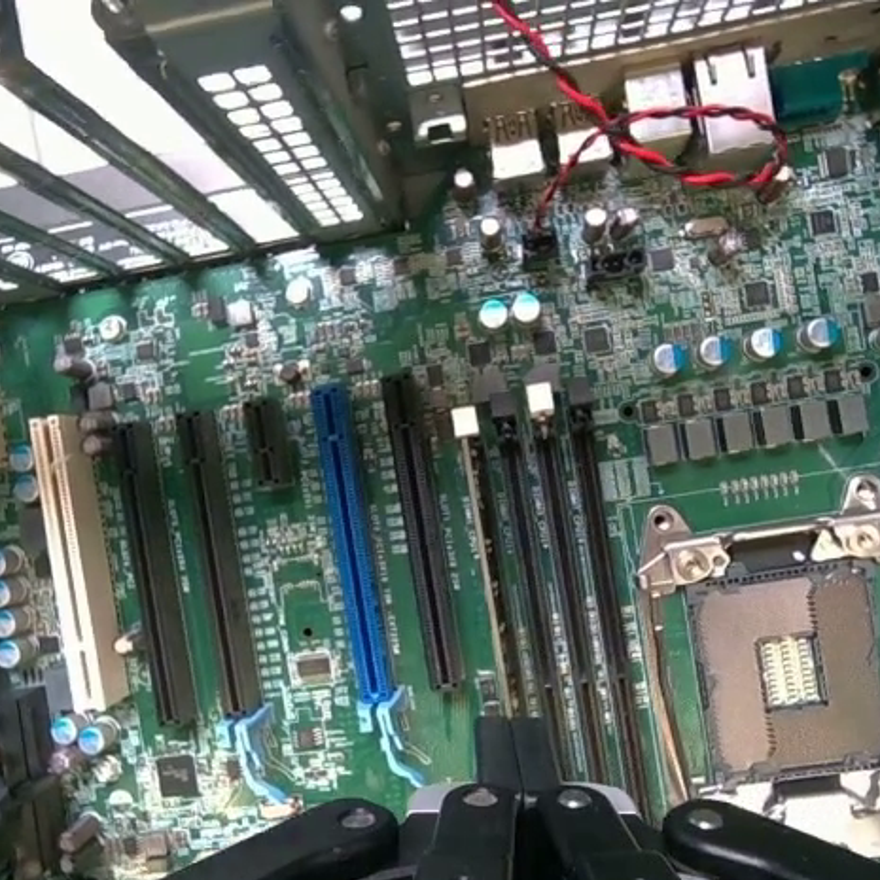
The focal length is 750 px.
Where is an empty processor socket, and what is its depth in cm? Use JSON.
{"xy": [788, 665], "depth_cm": 20.9}
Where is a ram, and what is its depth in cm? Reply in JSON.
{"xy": [494, 568], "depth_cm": 21.4}
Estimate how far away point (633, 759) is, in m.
0.211
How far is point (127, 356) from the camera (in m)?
0.225
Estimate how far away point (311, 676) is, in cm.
22.1
